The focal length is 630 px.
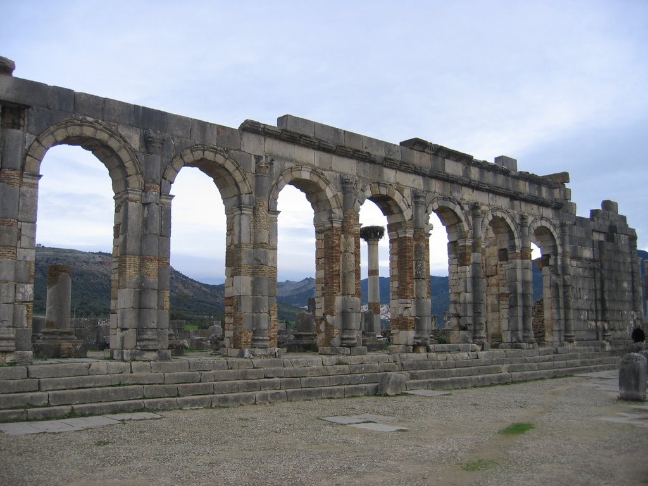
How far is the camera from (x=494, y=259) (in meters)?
22.6

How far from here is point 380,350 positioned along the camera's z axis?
1864 cm

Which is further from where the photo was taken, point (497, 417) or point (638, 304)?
point (638, 304)

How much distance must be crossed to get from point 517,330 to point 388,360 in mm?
6802

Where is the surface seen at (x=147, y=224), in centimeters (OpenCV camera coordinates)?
(-361, -38, 1295)

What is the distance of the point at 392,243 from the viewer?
18.4 m

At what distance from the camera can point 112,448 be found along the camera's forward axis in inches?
313

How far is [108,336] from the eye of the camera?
786 inches

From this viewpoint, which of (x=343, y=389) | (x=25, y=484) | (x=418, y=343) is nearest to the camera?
(x=25, y=484)

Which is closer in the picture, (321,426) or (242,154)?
(321,426)

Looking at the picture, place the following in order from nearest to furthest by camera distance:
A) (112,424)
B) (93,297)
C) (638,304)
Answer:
(112,424)
(638,304)
(93,297)

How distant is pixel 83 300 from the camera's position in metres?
49.1

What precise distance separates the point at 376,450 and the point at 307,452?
89cm

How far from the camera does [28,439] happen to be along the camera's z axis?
827 centimetres

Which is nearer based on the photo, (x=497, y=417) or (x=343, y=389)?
(x=497, y=417)

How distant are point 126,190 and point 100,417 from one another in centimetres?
476

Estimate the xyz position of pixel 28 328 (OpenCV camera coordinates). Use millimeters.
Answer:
(-5228, 1507, 11188)

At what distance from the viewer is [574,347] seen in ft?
74.2

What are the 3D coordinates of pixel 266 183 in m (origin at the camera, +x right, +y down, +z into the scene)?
(-1.36, -1.41, 15.02)

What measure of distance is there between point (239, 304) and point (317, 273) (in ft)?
9.52

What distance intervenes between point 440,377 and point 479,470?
9697 millimetres

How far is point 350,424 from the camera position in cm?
1016

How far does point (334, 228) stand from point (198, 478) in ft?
33.7
